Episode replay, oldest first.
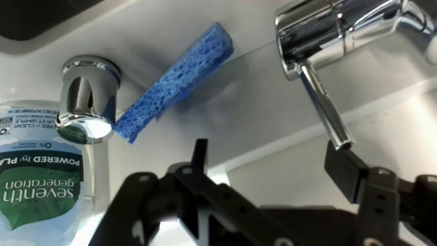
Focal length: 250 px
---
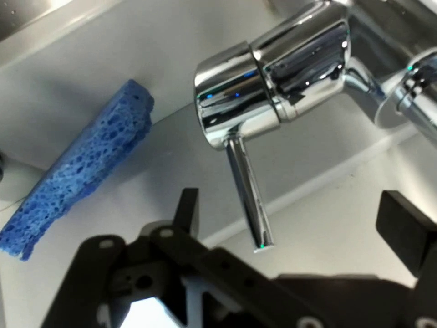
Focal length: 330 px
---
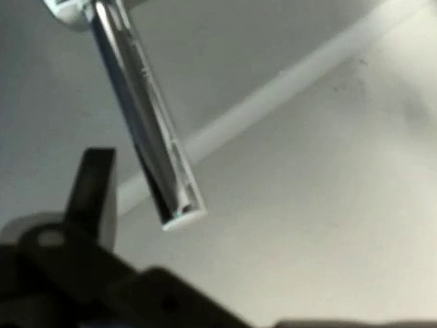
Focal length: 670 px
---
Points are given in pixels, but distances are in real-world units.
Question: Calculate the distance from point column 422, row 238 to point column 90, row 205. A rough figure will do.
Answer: ~124 mm

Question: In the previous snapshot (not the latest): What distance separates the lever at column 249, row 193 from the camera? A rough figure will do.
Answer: 154 mm or so.

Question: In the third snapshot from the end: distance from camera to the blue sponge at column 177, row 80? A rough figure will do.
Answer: Roughly 171 mm from the viewpoint.

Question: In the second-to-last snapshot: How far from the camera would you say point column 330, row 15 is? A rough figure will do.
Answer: Maybe 159 mm.

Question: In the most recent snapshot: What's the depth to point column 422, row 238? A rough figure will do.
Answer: 215 mm.

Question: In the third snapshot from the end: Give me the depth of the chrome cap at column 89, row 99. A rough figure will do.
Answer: 189 mm, roughly.

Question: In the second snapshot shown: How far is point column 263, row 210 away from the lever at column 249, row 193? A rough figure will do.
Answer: Roughly 10 mm in a straight line.

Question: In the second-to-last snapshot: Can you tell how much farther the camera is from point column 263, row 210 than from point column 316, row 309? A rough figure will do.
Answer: Close to 73 mm.

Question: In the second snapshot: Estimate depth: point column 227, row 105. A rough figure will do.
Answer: 163 mm.

